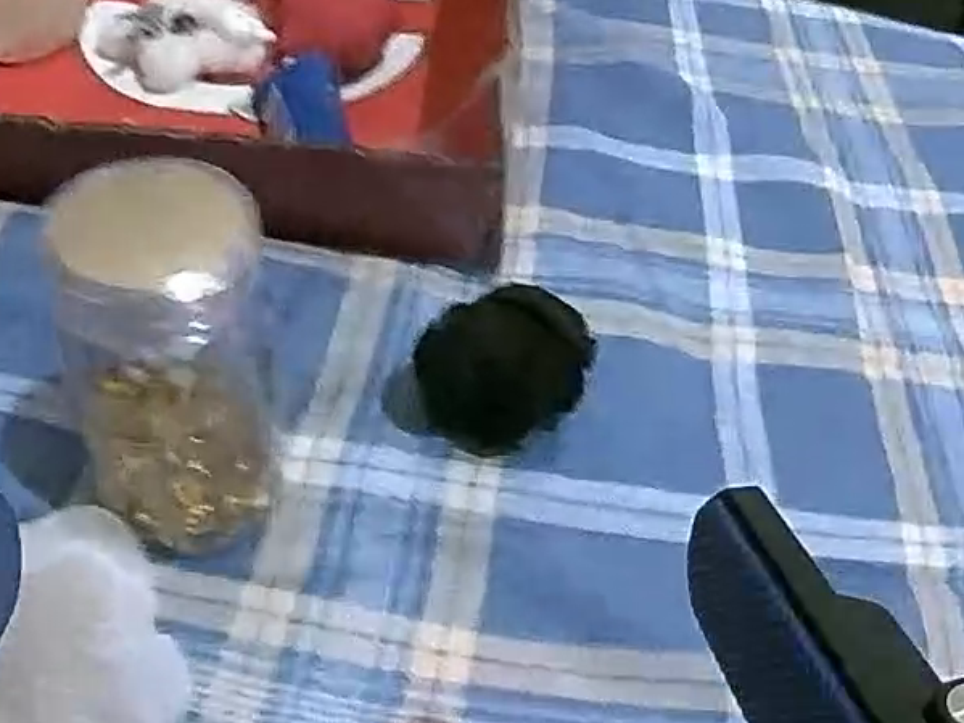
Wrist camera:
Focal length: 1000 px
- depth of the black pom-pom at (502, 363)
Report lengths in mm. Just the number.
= 220
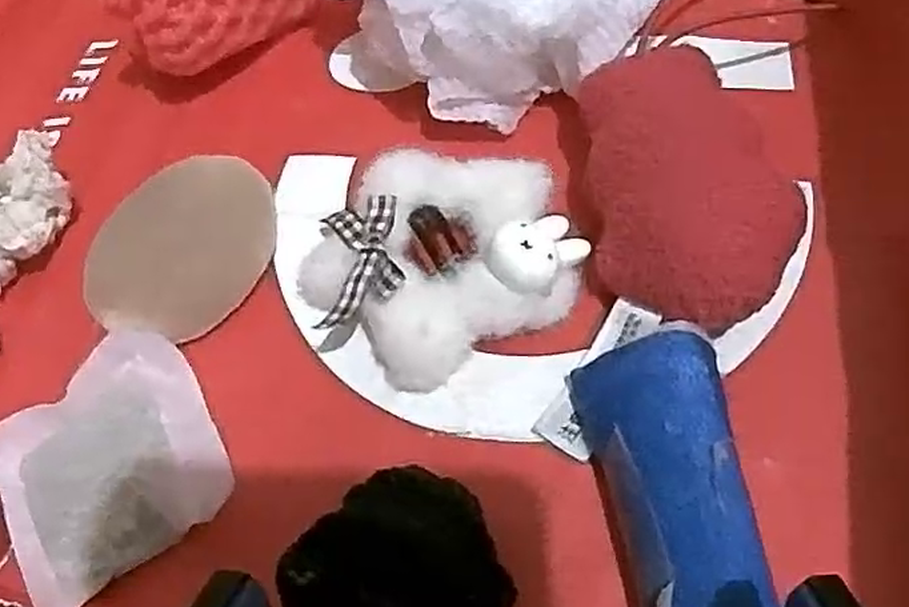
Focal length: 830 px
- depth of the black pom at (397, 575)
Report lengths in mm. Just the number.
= 134
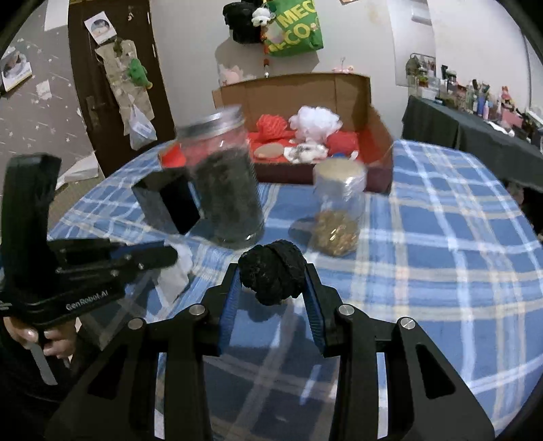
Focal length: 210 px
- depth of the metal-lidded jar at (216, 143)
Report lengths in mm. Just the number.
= 140
